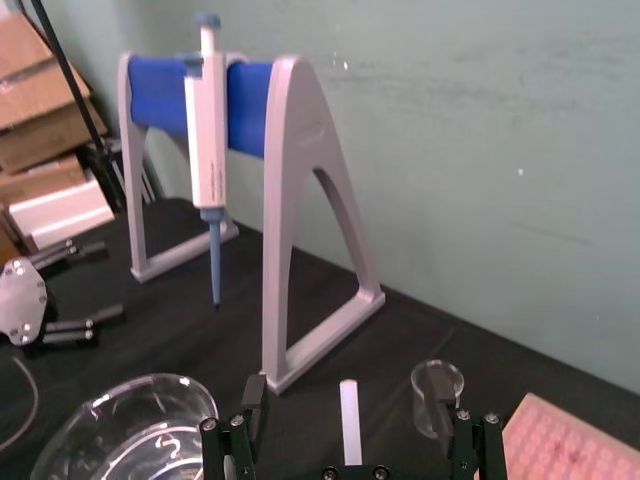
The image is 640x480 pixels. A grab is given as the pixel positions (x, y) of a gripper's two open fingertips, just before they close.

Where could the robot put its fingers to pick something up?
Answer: [[321, 448], [387, 444]]

